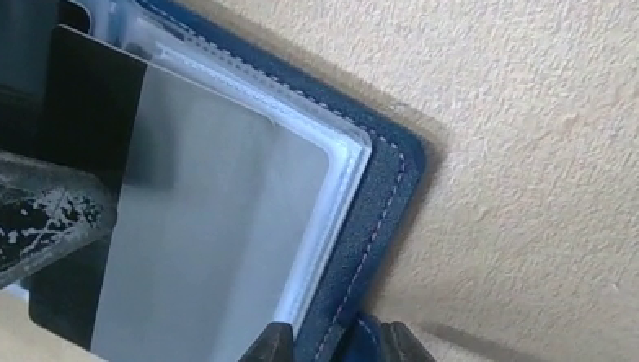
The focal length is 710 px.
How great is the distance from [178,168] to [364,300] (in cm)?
5.1

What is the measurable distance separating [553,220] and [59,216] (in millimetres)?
97

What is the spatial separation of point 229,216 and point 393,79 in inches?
1.89

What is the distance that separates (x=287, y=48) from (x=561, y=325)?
0.259ft

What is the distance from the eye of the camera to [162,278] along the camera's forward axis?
6.73 inches

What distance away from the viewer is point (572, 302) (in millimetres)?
135

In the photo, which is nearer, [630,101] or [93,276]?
[630,101]

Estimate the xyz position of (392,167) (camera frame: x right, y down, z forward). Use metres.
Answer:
(0.014, -0.002, 0.142)

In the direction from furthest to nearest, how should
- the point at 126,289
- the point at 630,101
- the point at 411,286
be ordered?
the point at 126,289, the point at 411,286, the point at 630,101

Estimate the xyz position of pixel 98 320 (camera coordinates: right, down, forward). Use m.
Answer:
(-0.057, 0.036, 0.183)

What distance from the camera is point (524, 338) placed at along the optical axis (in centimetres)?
14.2

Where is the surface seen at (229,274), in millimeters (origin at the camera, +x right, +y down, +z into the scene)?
(-21, 22, 164)

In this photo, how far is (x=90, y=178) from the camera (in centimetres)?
14.9

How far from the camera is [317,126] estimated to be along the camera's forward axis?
14.4cm

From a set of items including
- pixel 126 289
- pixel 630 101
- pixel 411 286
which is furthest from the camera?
pixel 126 289

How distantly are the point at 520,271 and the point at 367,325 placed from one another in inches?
1.49

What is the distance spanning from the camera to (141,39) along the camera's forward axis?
0.16m

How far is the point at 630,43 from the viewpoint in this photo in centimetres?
11.8

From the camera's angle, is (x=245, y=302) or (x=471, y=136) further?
(x=245, y=302)

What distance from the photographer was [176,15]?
0.519 ft

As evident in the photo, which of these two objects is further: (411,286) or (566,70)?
(411,286)

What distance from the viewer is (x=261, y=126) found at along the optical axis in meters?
0.15
